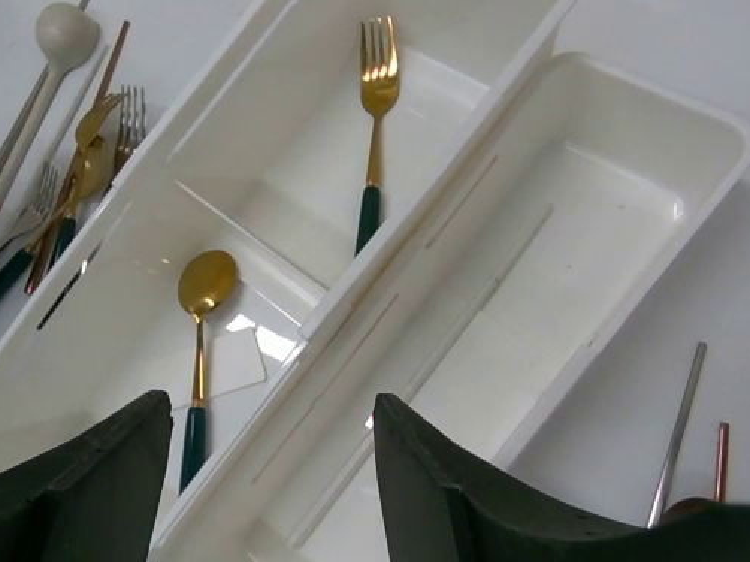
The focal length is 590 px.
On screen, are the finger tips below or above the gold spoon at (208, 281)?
below
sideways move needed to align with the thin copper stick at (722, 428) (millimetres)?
right by 206 mm
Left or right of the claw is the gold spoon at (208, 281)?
left
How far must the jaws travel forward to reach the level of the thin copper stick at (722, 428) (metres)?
0.060 m
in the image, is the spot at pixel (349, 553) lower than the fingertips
yes
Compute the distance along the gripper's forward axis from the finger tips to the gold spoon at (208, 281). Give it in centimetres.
17.9 cm
